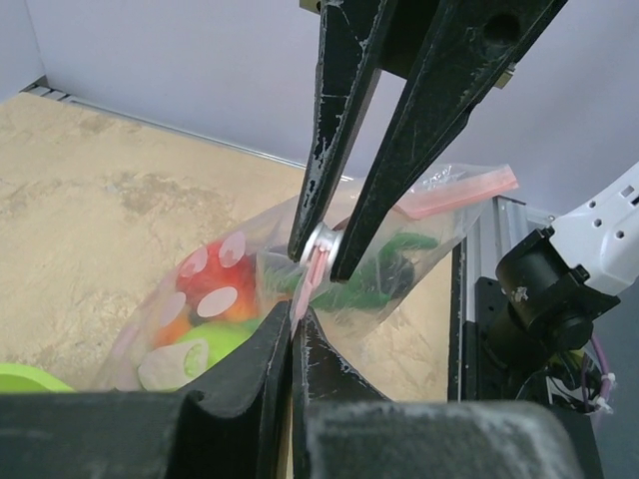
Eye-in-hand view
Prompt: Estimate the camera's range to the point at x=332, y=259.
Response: Approximately 0.13 m

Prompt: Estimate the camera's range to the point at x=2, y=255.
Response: Approximately 0.45 m

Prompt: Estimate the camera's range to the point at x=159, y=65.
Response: Approximately 0.68 m

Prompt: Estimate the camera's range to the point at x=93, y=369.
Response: Approximately 0.38 m

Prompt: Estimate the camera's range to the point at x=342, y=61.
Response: Approximately 0.11 m

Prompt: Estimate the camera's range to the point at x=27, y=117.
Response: Approximately 0.64 m

